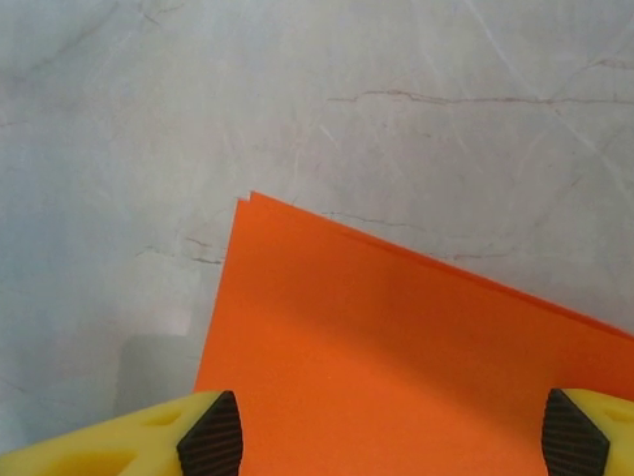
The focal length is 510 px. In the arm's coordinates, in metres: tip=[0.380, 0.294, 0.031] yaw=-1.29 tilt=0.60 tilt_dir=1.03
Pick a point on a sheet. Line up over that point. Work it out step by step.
Sheet: pixel (402, 352)
Where the gripper would land: (424, 387)
Gap right in the image ≈ -0.004 m
Gap up in the image ≈ 0.006 m
Image right, in the arm's axes = (cos(yaw), sin(yaw)) = (cos(-1.29), sin(-1.29)) = (0.277, -0.961)
Image up, in the arm's axes = (-sin(yaw), cos(yaw)) = (0.961, 0.277)
Move = gap right · image right + gap up · image up = -0.004 · (0.277, -0.961) + 0.006 · (0.961, 0.277) = (0.005, 0.006) m
Target = tip + move = (0.380, 0.294) + (0.005, 0.006) = (0.385, 0.300) m
Distance to move = √(0.005² + 0.006²) = 0.008 m
Lined up already (within 0.02 m)? 0.008 < 0.02, so yes
